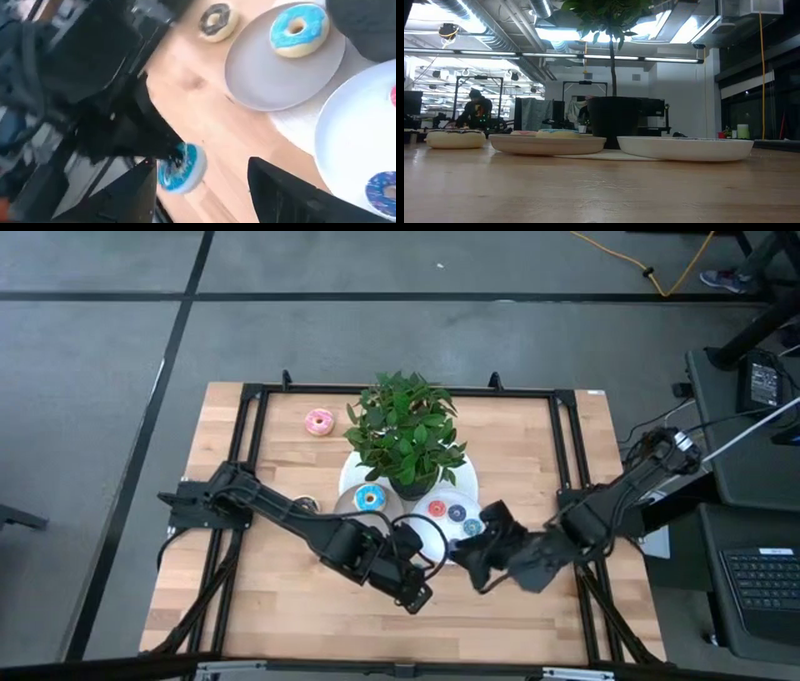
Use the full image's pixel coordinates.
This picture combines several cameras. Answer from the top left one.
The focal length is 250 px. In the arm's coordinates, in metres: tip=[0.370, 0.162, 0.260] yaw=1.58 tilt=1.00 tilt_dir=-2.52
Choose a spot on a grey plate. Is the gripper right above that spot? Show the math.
Grey plate: pixel (261, 74)
Going straight down, the gripper lands at: (340, 205)
Error right in the picture ≈ -0.071 m
Error up in the picture ≈ 0.215 m
Picture right, in the arm's axes = (cos(yaw), sin(yaw)) = (cos(1.58), sin(1.58)) = (-0.009, 1.000)
Picture up, in the arm's axes = (-sin(yaw), cos(yaw)) = (-1.000, -0.009)
Move = error right × picture right + error up × picture up = -0.071 × (-0.009, 1.000) + 0.215 × (-1.000, -0.009) = (-0.214, -0.073) m
Target = tip + move = (0.370, 0.162) + (-0.214, -0.073) = (0.156, 0.089) m
Length of the move = √((-0.214)² + (-0.073)²) = 0.226 m
Lined up (within 0.02 m)? 0.226 ≥ 0.02, so no
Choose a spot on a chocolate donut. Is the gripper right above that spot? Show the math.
Chocolate donut: pixel (216, 20)
Going straight down, the gripper lands at: (340, 205)
Error right in the picture ≈ -0.134 m
Error up in the picture ≈ 0.352 m
Picture right, in the arm's axes = (cos(yaw), sin(yaw)) = (cos(1.58), sin(1.58)) = (-0.009, 1.000)
Picture up, in the arm's axes = (-sin(yaw), cos(yaw)) = (-1.000, -0.009)
Move = error right × picture right + error up × picture up = -0.134 × (-0.009, 1.000) + 0.352 × (-1.000, -0.009) = (-0.351, -0.137) m
Target = tip + move = (0.370, 0.162) + (-0.351, -0.137) = (0.019, 0.025) m
Length of the move = √((-0.351)² + (-0.137)²) = 0.377 m
Lined up (within 0.02 m)? 0.377 ≥ 0.02, so no
